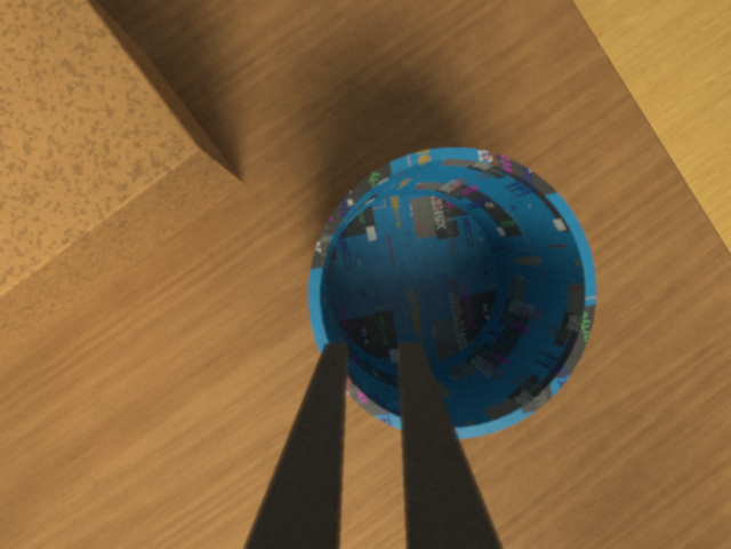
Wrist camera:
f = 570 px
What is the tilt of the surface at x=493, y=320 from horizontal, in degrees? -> 87 degrees.
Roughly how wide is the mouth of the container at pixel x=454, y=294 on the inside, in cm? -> 10.8 centimetres.
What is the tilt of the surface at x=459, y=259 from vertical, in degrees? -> 90 degrees.
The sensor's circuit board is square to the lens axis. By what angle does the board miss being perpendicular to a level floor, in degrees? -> 85 degrees.
